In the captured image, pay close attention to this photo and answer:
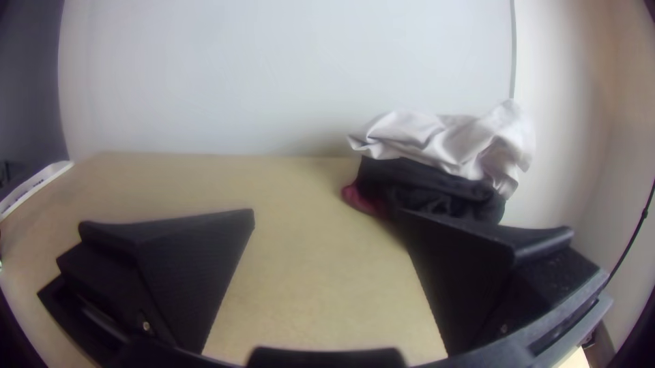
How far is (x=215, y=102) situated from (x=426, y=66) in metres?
0.644

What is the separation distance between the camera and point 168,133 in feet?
2.327

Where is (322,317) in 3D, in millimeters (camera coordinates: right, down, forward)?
(-5, 154, 184)

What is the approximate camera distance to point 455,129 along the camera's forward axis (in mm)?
298

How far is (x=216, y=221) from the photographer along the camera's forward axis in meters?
0.073

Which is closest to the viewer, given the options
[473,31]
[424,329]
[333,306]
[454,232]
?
[454,232]

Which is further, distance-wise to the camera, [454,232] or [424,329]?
[424,329]

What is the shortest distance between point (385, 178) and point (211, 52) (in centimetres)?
63.0

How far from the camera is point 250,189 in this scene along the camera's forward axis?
42.0cm

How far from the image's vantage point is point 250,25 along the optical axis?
22.66 inches

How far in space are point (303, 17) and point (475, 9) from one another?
52.4 cm

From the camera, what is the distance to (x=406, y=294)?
20.6 cm

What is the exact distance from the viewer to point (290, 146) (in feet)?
2.305

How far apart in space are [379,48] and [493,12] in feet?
1.395

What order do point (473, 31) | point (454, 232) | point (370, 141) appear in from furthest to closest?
point (473, 31), point (370, 141), point (454, 232)

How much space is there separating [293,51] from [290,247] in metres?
0.520

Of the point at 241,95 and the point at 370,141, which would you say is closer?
the point at 370,141

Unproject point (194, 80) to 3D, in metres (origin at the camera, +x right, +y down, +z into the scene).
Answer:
(-0.429, -0.244, 0.640)

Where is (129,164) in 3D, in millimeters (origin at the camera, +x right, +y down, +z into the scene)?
(-594, 25, 515)

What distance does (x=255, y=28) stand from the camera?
1.898 ft

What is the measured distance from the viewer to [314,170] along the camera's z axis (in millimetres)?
509

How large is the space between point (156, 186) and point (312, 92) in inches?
18.64

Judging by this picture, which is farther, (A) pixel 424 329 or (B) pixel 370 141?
(B) pixel 370 141
